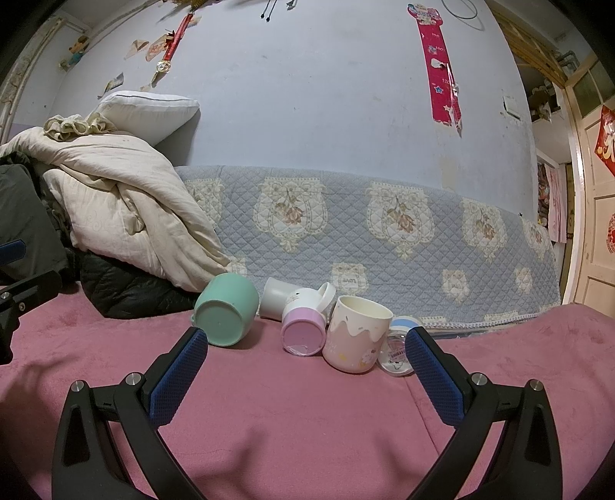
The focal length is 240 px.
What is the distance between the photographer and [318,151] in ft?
2.202

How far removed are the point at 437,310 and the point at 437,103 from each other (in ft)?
2.296

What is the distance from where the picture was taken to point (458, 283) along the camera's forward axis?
53.4 cm

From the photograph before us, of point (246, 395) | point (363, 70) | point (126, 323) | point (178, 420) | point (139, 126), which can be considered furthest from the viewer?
point (363, 70)

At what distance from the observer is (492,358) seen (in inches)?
11.97

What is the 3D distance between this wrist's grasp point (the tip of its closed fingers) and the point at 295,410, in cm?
14.4

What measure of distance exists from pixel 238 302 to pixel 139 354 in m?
0.152

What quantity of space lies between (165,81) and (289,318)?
1110mm

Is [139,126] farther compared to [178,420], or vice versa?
[139,126]

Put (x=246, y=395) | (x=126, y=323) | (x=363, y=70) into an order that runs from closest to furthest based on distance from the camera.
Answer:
(x=246, y=395), (x=126, y=323), (x=363, y=70)

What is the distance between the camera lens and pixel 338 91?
640 millimetres

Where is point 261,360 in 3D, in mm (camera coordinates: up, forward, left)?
(-135, 292, 60)

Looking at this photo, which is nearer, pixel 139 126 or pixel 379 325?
pixel 379 325

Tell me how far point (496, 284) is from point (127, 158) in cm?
97.2

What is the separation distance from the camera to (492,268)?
534 mm

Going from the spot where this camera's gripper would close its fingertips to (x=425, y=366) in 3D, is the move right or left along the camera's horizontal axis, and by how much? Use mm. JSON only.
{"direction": "right", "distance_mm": 49}

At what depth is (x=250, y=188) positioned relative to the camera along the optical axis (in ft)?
2.031

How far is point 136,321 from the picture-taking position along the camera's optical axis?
297 mm

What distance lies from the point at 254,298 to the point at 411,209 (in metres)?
0.467

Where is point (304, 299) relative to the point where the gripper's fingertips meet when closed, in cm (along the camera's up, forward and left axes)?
(-2.6, 24.2, 0.5)

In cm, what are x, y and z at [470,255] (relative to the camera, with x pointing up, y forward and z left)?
(1.3, 55.0, -45.8)

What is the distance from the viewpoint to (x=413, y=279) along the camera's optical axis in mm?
546

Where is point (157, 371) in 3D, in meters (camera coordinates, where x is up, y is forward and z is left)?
(-0.042, 0.069, 0.056)

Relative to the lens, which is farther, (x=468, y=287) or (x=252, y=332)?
(x=468, y=287)

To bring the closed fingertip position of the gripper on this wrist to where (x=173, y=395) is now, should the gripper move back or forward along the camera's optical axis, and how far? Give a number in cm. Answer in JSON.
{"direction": "back", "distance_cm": 6.0}

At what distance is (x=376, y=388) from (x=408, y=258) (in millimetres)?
376

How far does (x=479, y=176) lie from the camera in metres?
0.625
